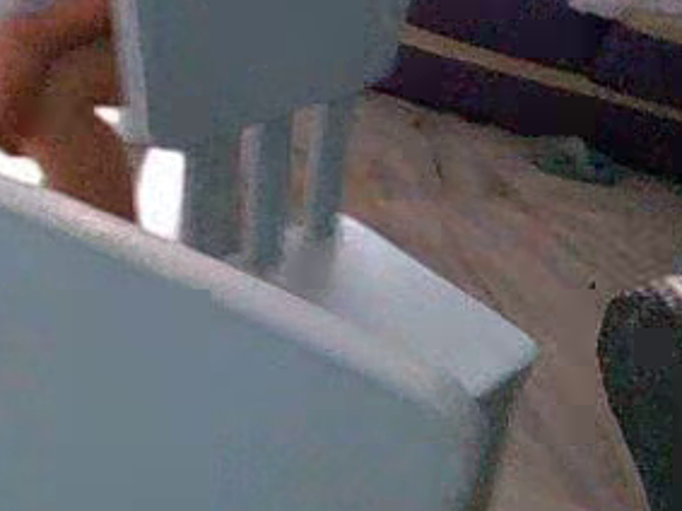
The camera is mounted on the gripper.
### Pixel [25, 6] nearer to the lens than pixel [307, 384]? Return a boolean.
false

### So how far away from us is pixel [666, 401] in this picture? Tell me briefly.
Along the camera's viewing axis, pixel [666, 401] is 9.6 cm out.

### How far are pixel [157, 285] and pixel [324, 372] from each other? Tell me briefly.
In the real scene, pixel [157, 285] and pixel [324, 372] are separated by 7.9 cm, point to point.

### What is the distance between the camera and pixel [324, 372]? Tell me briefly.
Along the camera's viewing axis, pixel [324, 372] is 40.4 cm out.

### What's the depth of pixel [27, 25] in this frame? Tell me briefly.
The distance from the camera to pixel [27, 25] is 101.3 cm.

